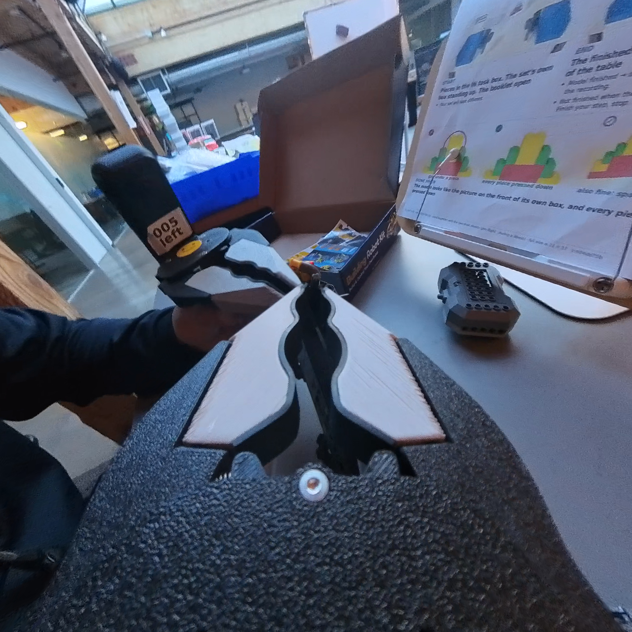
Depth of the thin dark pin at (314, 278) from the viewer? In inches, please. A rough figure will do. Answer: 5 in
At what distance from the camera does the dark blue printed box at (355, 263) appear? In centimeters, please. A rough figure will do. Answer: 38 cm
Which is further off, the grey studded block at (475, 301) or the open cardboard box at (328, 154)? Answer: the open cardboard box
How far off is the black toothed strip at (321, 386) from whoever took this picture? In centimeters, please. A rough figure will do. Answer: 14 cm
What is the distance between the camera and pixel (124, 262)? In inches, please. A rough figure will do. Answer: 147 in
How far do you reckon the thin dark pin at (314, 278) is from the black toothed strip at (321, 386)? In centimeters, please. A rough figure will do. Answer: 6 cm
